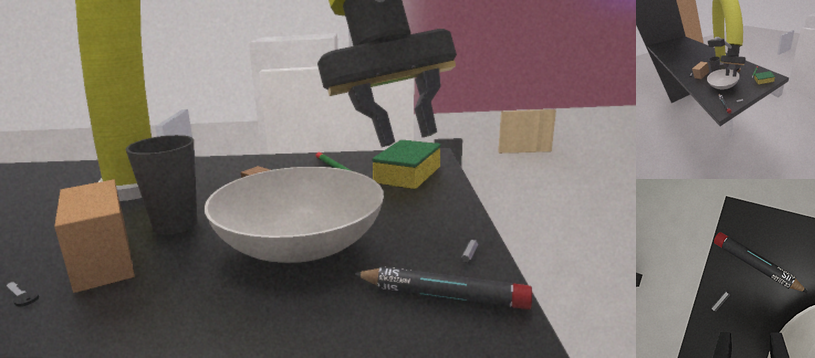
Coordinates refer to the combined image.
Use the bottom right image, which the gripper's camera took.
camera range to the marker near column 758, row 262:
0.8 ft
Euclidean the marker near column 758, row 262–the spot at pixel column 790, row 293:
0.2 ft
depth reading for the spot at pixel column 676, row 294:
4.3 ft
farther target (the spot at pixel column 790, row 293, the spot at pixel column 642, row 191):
the spot at pixel column 642, row 191
